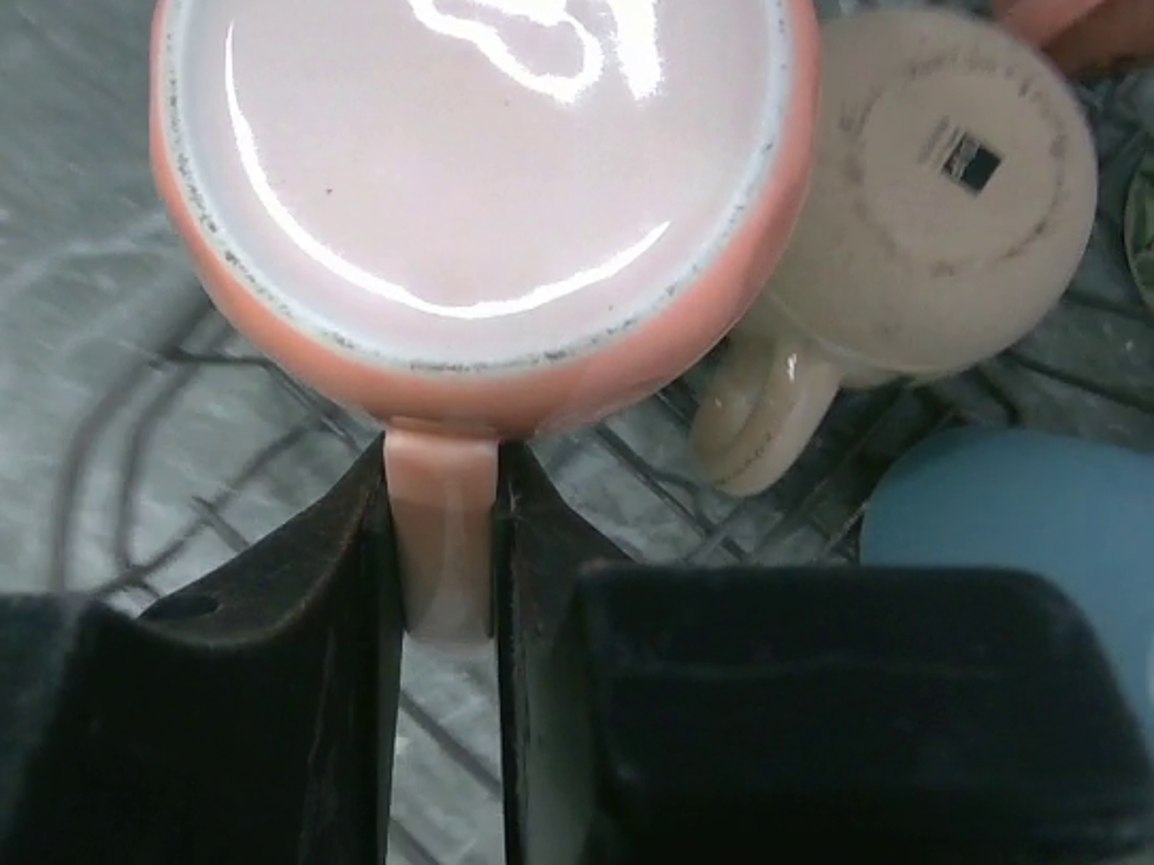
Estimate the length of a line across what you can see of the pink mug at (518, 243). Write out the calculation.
Actual size ≈ 7.0 cm
Edges: (186, 243), (784, 243)
Size in the image = 784 − 186 = 598 px
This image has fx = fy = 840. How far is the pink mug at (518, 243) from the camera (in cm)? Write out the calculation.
Distance = focal length × actual size / size in the image = 840 × 7.0 / 598 = 9.8 cm
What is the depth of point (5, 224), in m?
0.295
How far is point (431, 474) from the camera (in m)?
0.109
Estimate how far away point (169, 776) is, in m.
0.038
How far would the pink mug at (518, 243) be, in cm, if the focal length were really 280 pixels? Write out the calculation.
Distance = focal length × actual size / size in the image = 280 × 7.0 / 598 = 3.3 cm
